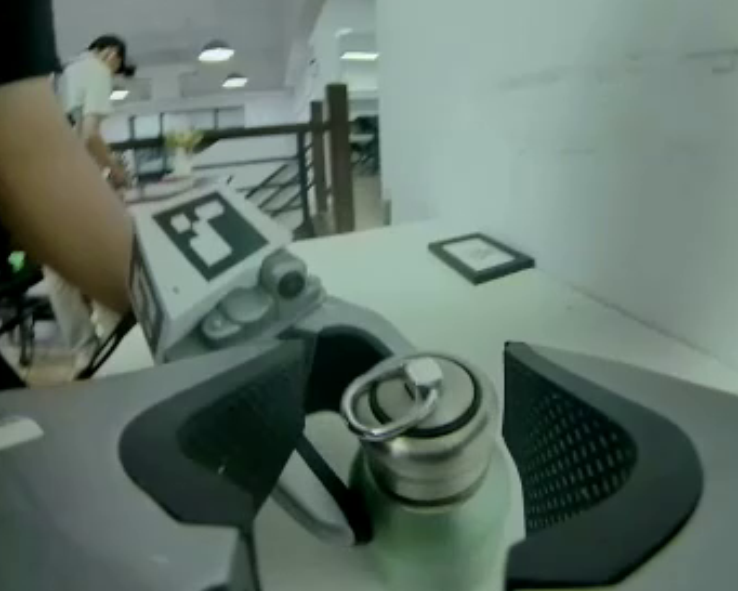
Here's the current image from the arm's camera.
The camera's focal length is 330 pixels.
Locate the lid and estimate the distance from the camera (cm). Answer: x=416, y=427, 12 cm
